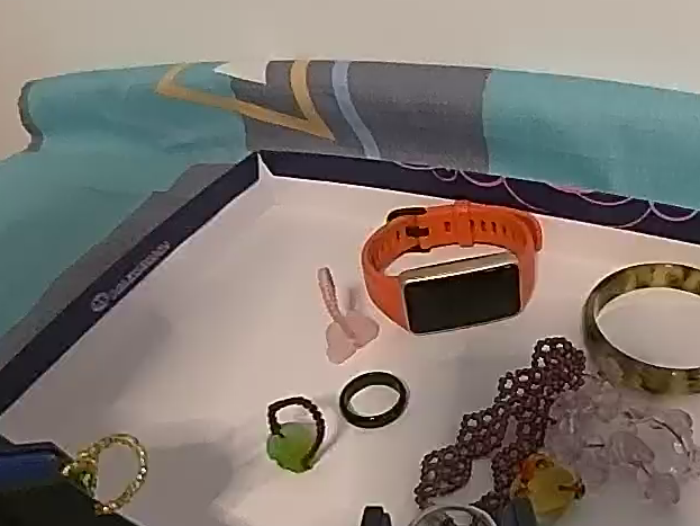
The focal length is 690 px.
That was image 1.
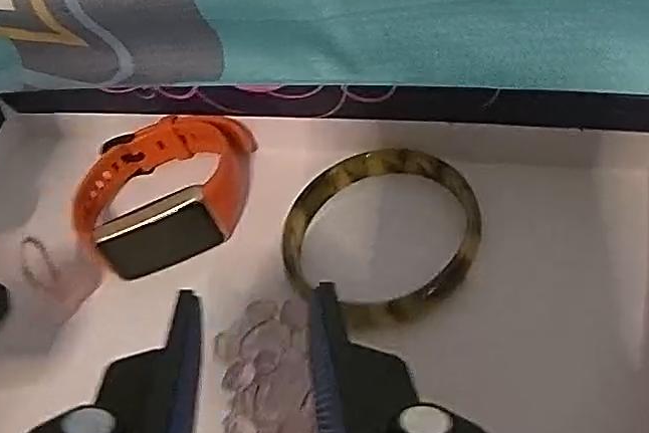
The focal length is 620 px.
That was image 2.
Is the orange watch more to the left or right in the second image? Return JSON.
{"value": "left"}
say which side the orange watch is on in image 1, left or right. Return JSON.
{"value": "right"}
